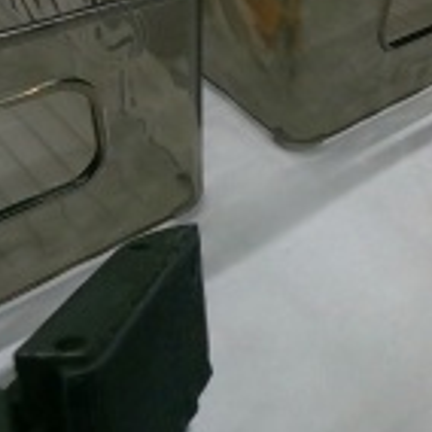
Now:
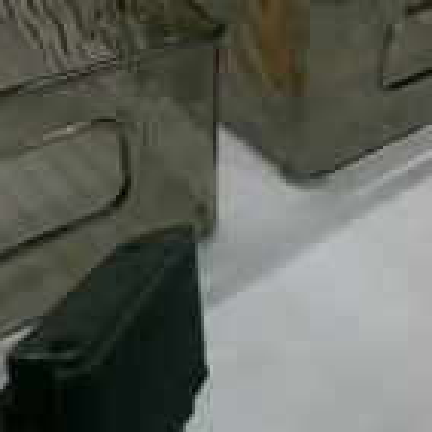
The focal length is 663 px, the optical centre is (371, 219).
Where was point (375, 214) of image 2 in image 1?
[374, 183]
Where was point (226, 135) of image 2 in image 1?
[212, 95]
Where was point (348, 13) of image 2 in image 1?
out of view
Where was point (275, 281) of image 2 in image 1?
[266, 256]
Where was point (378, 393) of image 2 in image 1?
[378, 381]
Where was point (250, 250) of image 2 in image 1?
[239, 223]
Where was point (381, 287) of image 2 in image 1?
[381, 263]
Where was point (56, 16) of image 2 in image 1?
out of view
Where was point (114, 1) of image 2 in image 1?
out of view
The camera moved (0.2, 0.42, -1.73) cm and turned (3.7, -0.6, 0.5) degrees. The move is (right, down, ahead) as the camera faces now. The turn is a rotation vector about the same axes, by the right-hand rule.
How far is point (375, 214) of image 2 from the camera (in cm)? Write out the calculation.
In image 1: (374, 183)
Lens distortion: small
Corrected for the turn = (374, 183) rotated by (-3.7, 0.6, -0.5) degrees = (381, 226)
Parallax in y = 226 - 214 = 12 px
Pixels from centre = 226 - 219 = 7 px
Depth = (focal length · move down - pixels from centre · move ahead) / parallax = (663 · 0.42 - 7 · (-1.73)) / 12 = (278.46 - (-12.11)) / 12 = 290.57 / 12 = 24.2 cm
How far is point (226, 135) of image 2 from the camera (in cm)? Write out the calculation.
In image 1: (212, 95)
Lens distortion: small
Corrected for the turn = (212, 95) rotated by (-3.7, 0.6, -0.5) degrees = (220, 140)
Parallax in x = 220 - 226 = -6 px, too small to triangulate
Depth ≈ 26.8 cm
